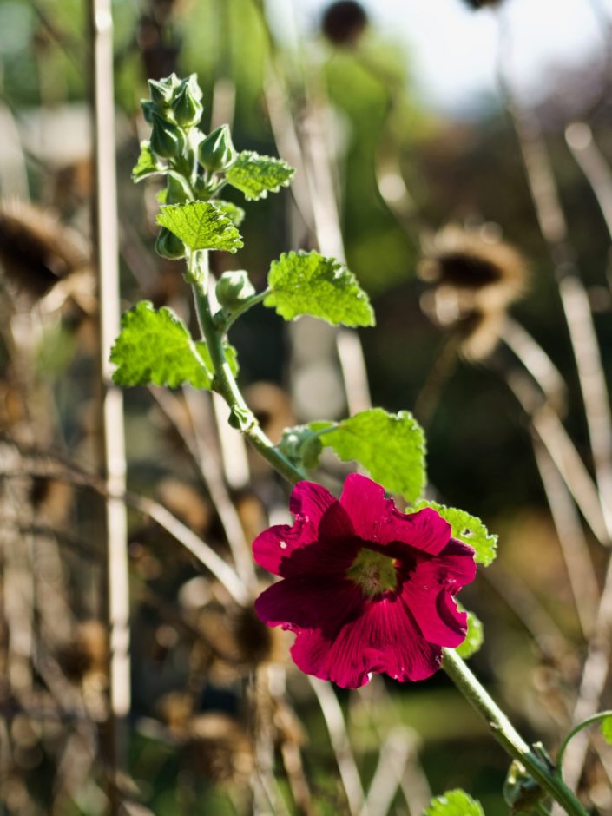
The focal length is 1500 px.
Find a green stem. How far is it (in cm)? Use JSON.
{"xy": [227, 377], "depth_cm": 60.4}
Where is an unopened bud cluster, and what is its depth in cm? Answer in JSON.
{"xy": [184, 148], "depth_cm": 62.8}
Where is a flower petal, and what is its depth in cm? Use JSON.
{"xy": [369, 648], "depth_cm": 61.6}
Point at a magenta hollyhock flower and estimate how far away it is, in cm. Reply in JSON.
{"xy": [364, 584], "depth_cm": 62.7}
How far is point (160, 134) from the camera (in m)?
0.616
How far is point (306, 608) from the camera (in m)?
0.610
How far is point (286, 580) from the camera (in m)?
0.607
